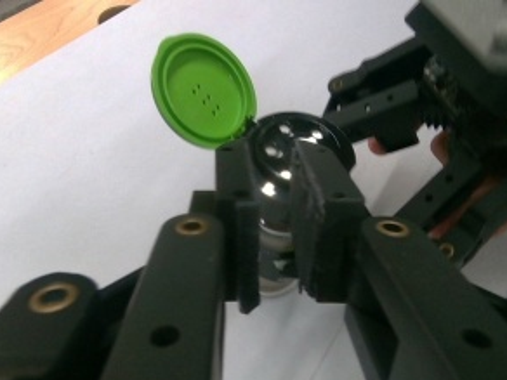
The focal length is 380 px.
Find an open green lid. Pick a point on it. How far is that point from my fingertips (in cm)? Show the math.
Where the fingertips would meet: at (263, 192), depth ≈ 10.8 cm
Open green lid: at (204, 89), depth ≈ 14.2 cm
Ahead = object depth - fingertip depth = 14.2 - 10.8 = 3.4 cm
Right of the fingertips ≈ -2.1 cm
Down from the fingertips ≈ -4.0 cm
Distance = sqrt(ahead^2 + right^2 + down^2) = sqrt(3.4^2 + (-2.1)^2 + (-4.0)^2) = 5.7 cm
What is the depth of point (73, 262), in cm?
21.1
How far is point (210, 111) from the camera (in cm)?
14.3
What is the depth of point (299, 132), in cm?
13.3
